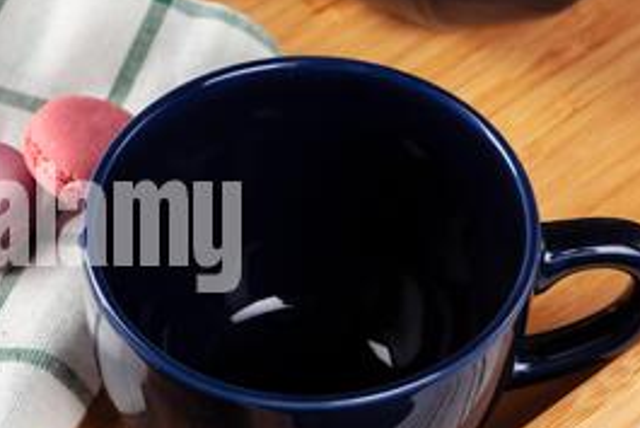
depth excess of the spot at [32, 233] over the spot at [370, 412]: 0.119 meters.
viewer distance to the cup rim @ [307, 400]: 0.704 meters.
measured depth of the spot at [409, 129]: 0.776 meters.
the spot at [493, 284] depth (from camera): 0.757 meters.
point-to-point distance the spot at [493, 284]–the cup rim @ [307, 400]: 0.080 meters.
